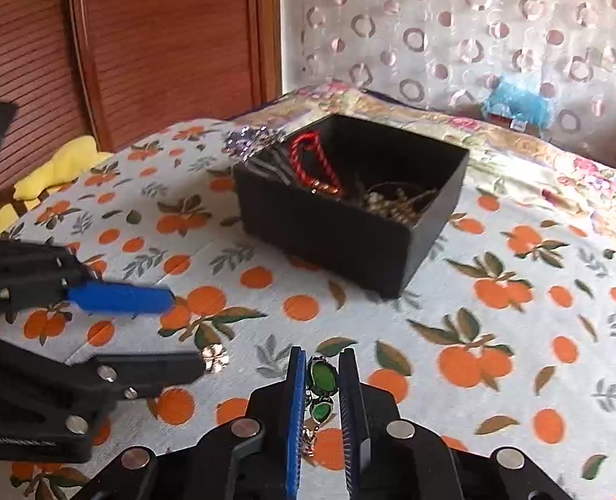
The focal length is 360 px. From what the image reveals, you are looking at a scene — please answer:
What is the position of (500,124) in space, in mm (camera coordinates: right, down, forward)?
(955, -650, 1525)

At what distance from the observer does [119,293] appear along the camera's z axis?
6.51 inches

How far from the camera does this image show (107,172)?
0.372 meters

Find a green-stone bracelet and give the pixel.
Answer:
(323,379)

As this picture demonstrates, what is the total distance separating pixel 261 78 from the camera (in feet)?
4.357

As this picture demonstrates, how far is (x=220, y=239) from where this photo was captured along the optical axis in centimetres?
26.2

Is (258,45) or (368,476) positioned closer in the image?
(368,476)

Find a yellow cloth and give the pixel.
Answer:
[47,177]

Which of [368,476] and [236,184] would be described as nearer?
[368,476]

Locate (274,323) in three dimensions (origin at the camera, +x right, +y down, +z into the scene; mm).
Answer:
(-19, 42, 202)

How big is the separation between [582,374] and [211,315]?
23.2cm

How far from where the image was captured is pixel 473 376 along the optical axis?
0.167 meters

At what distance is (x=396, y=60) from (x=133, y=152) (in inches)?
74.00

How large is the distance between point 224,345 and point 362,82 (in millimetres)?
2163

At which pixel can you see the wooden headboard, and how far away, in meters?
(64, 27), 0.602 meters

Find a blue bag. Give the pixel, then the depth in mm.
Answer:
[521,100], 1540 mm

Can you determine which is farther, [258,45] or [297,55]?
[297,55]

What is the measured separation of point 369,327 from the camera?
0.197m

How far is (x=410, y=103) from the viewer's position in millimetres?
1945

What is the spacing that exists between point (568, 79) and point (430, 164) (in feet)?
6.179

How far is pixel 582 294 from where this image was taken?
0.205 meters
